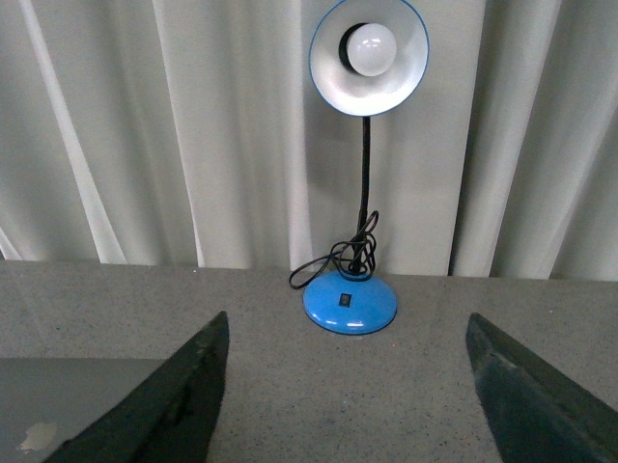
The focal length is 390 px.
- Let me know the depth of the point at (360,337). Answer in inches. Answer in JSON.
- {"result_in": 20.7}
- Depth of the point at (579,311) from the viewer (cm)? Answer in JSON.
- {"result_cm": 57.4}
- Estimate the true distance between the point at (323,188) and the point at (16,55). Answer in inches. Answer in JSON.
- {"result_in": 18.2}
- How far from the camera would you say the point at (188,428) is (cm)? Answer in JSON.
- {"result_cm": 7.7}
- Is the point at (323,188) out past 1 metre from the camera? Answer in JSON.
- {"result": false}
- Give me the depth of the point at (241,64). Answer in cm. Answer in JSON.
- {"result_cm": 52.2}
